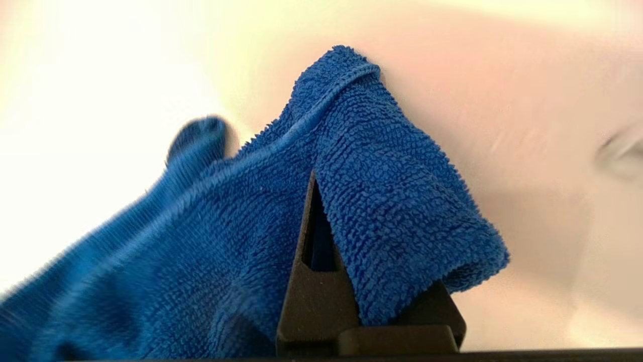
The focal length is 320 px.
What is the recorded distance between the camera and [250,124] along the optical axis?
0.596ft

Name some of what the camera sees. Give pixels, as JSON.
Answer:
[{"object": "towel", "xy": [391, 200]}]

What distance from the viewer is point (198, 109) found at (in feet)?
0.611
